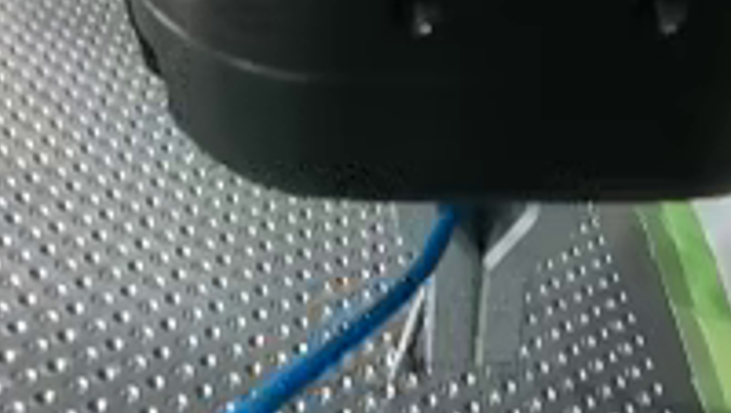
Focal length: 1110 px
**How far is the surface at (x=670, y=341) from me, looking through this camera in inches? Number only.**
23.1

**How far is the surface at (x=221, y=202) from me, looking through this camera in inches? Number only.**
23.3

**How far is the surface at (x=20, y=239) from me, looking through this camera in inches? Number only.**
20.5

